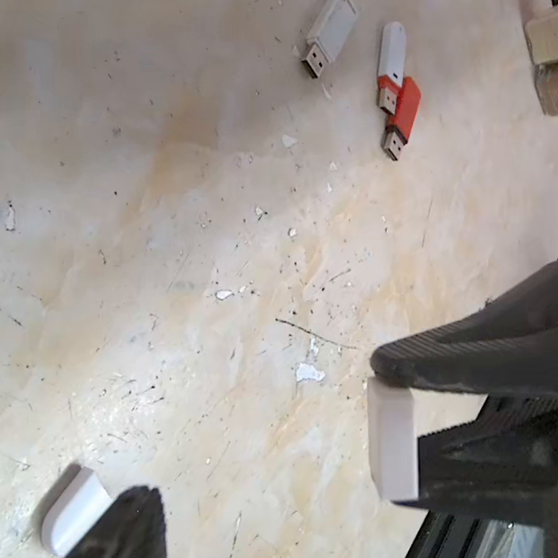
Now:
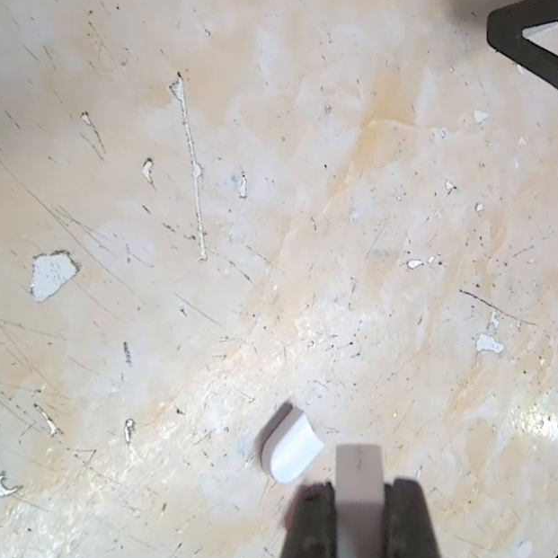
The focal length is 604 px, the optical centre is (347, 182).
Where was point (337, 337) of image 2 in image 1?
[136, 381]
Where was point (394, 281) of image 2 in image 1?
[201, 315]
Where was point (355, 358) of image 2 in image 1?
[158, 402]
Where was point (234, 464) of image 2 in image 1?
[3, 547]
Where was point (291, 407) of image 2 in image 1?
[79, 468]
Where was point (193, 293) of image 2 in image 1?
out of view
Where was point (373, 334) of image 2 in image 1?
[179, 374]
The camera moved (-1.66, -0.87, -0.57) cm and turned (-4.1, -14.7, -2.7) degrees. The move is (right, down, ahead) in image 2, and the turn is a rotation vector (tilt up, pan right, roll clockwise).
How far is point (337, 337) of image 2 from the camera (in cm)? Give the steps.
In image 1: (136, 381)
Lens distortion: small, but non-square pixels can throw off triangulation
Depth: about 23.7 cm
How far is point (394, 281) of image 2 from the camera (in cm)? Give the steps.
In image 1: (201, 315)
Lens distortion: small, but non-square pixels can throw off triangulation
Depth: about 25.6 cm
